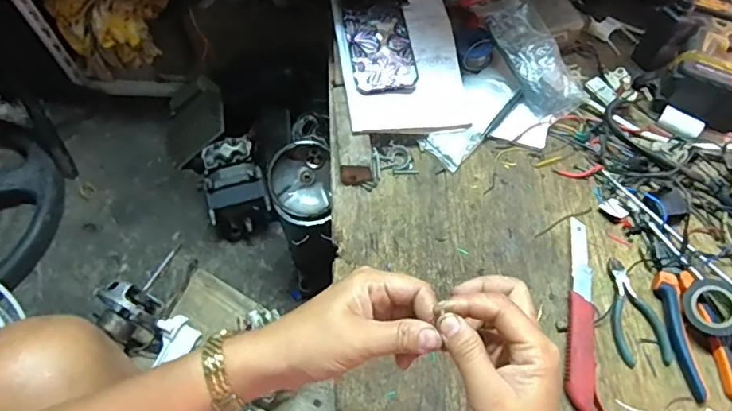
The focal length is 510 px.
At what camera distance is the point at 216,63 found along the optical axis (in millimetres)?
962

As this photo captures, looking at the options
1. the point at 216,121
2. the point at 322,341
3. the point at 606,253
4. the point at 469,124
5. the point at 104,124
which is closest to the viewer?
the point at 322,341

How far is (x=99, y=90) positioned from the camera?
3.471 feet

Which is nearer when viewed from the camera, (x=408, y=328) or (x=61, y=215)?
(x=408, y=328)

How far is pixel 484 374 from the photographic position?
1.017 feet

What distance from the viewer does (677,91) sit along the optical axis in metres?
0.636

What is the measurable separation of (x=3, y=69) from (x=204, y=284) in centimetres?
58.8

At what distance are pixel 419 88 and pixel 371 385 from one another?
1.193 feet

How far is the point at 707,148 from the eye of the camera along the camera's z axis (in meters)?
0.626

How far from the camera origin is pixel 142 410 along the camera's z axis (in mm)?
329

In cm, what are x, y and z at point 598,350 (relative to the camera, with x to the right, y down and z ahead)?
(24.5, 15.2, 53.3)

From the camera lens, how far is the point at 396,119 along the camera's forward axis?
63.7 cm

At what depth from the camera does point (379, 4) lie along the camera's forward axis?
2.198ft

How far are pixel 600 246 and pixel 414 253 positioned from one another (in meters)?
0.216

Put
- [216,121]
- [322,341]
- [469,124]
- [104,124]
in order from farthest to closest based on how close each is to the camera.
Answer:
1. [104,124]
2. [216,121]
3. [469,124]
4. [322,341]

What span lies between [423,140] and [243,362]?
0.392 m

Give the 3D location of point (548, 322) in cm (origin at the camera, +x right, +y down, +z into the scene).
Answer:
(19.6, 12.4, 54.6)

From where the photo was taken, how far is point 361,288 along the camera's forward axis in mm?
349

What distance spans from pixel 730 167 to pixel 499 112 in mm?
284

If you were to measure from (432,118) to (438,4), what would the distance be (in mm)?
176

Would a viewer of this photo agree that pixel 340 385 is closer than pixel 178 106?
Yes

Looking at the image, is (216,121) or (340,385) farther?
(216,121)

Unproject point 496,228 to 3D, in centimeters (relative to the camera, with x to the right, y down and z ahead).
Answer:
(15.5, 2.6, 59.8)
